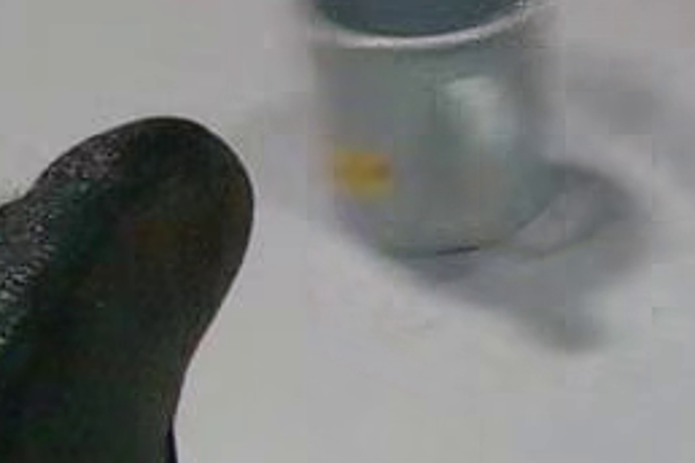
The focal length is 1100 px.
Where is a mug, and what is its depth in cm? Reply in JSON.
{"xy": [418, 92], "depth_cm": 32.0}
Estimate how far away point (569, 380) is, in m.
0.30
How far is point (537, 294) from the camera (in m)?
0.34
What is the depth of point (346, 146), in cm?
34.1
